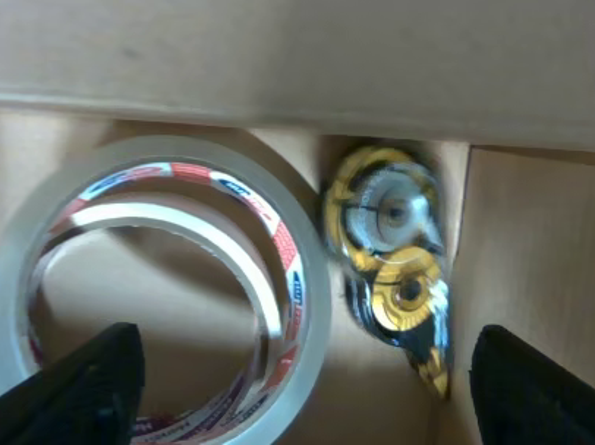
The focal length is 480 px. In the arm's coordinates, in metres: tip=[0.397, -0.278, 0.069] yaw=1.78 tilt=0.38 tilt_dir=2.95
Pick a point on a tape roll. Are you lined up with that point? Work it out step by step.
Tape roll: pixel (246, 416)
Where the gripper would land: (275, 274)
Gap right in the image ≈ -0.009 m
Gap up in the image ≈ -0.040 m
Image right, in the arm's axes = (cos(yaw), sin(yaw)) = (cos(1.78), sin(1.78)) = (-0.208, 0.978)
Image up, in the arm's axes = (-sin(yaw), cos(yaw)) = (-0.978, -0.208)
Move = gap right × image right + gap up × image up = -0.009 × (-0.208, 0.978) + (-0.040) × (-0.978, -0.208) = (0.041, 0.000) m
Goal = tip + move = (0.397, -0.278) + (0.041, 0.000) = (0.438, -0.278) m
Distance to move = √(0.041² + 0.000²) = 0.041 m
Lined up (within 0.02 m)? 0.041 ≥ 0.02, so no
